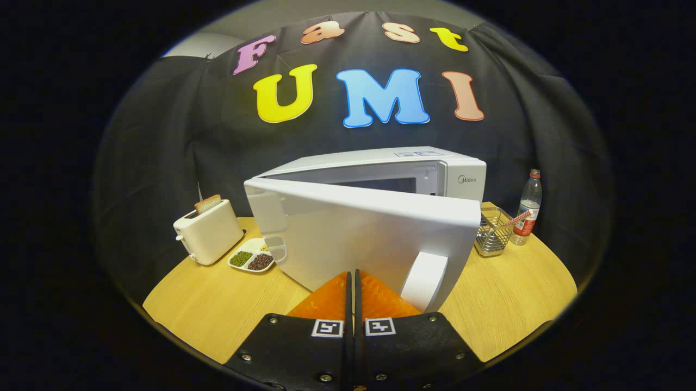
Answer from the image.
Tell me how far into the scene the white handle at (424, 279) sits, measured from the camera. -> About 9.8 cm from the camera.
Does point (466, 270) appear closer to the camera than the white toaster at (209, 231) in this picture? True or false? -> true
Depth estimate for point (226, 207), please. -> Approximately 47.1 cm.
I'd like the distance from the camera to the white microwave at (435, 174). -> Estimated at 24.2 cm.
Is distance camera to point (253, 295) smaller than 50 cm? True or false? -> true
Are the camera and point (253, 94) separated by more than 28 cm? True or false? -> true
